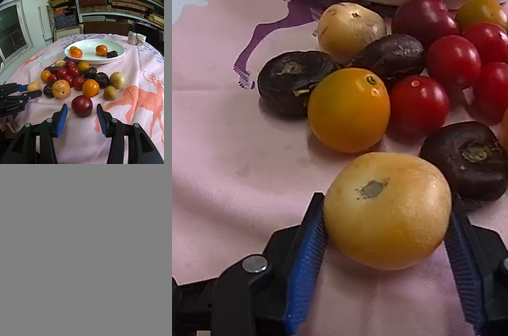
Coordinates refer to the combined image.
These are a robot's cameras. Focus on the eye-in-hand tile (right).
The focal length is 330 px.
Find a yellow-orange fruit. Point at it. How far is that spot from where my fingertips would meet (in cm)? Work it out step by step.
Where the fingertips would meet: at (384, 207), depth ≈ 13.1 cm
Yellow-orange fruit: at (389, 210), depth ≈ 9.6 cm
Ahead = object depth - fingertip depth = 9.6 - 13.1 = -3.5 cm
Right of the fingertips ≈ 0.2 cm
Down from the fingertips ≈ -0.8 cm
Total distance = sqrt(ahead^2 + right^2 + down^2) = sqrt((-3.5)^2 + 0.2^2 + (-0.8)^2) = 3.6 cm
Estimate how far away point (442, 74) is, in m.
0.157
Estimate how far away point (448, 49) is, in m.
0.156
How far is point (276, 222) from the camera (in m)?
0.127
